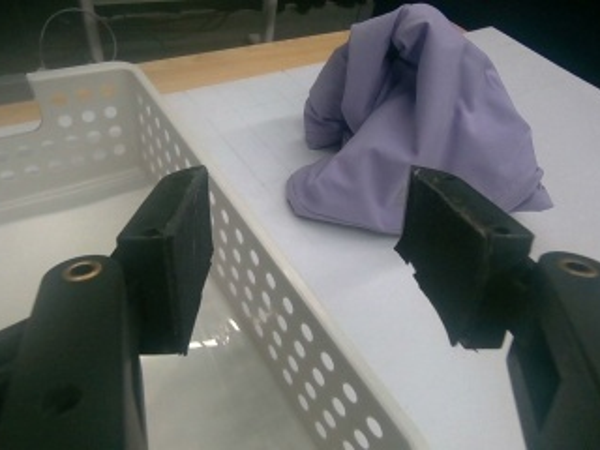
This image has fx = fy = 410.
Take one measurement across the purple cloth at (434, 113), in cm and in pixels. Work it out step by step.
True size ≈ 16.5 cm
Endpoints: (306, 135), (511, 101)
Apparent size = √((511 − 306)² + (135 − 101)²) = 208 px
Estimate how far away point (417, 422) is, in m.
0.224
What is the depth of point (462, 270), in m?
0.086
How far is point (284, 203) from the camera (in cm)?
32.4
